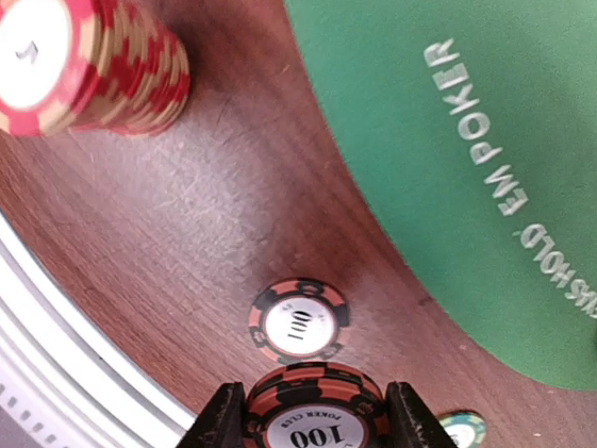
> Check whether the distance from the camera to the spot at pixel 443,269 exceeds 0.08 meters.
yes
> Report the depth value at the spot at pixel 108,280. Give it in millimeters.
The spot at pixel 108,280 sits about 138 millimeters away.
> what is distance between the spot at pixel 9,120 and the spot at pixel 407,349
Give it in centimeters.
About 15.9 centimeters, straight-line.
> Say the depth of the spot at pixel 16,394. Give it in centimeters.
About 15.9 centimeters.
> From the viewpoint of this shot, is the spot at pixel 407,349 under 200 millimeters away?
yes
